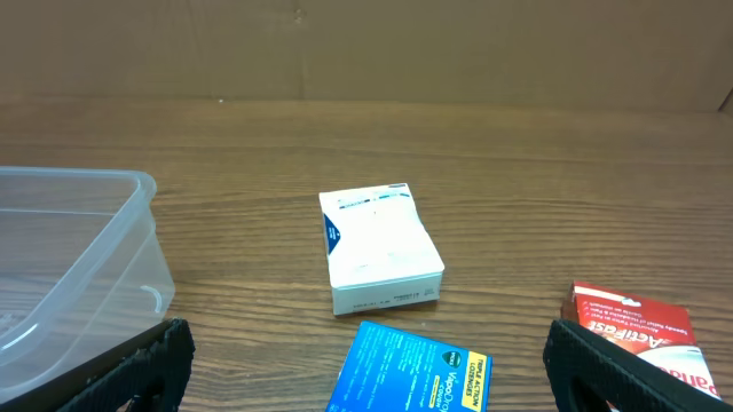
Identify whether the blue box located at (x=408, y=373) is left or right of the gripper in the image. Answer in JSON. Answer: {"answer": "right"}
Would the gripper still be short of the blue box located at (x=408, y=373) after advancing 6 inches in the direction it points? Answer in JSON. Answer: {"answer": false}
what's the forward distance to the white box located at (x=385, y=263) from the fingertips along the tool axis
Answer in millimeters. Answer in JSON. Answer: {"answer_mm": 149}
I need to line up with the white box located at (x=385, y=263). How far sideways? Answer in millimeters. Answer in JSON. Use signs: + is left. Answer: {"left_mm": -15}
